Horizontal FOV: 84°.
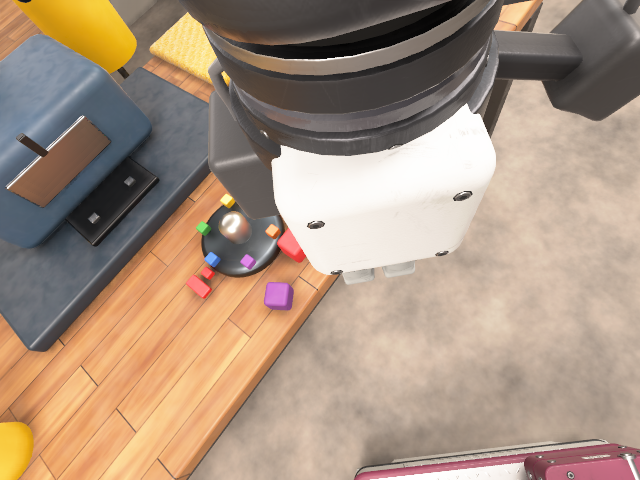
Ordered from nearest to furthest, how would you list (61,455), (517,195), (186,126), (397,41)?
(397,41)
(61,455)
(186,126)
(517,195)

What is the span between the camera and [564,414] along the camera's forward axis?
122.7 cm

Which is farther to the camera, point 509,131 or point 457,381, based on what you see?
point 509,131

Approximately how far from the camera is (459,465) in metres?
1.030

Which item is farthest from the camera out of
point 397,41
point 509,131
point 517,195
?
point 509,131

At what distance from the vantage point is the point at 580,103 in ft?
0.333

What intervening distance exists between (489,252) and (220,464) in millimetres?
1373

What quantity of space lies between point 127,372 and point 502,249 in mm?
1411

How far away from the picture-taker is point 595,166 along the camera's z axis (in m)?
1.559

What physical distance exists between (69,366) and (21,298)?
0.202 meters

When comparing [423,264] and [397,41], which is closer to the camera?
[397,41]

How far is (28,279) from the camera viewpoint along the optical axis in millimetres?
839

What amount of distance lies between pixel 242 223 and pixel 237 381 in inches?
12.69

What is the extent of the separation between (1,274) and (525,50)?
1.137m

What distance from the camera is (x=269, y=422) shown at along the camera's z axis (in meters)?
1.388

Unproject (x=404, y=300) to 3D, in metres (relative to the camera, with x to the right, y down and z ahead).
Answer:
(0.354, 0.253, 1.480)

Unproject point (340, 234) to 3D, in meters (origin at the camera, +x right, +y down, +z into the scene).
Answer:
(0.005, -0.001, 0.090)

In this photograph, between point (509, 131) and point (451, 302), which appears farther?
point (509, 131)

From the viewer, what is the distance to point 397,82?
6.2cm

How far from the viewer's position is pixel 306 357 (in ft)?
4.793

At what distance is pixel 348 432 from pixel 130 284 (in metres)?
0.961

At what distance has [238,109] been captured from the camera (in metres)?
0.092

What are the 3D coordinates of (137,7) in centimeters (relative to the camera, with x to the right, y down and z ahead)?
(-135.4, -172.5, 262.3)
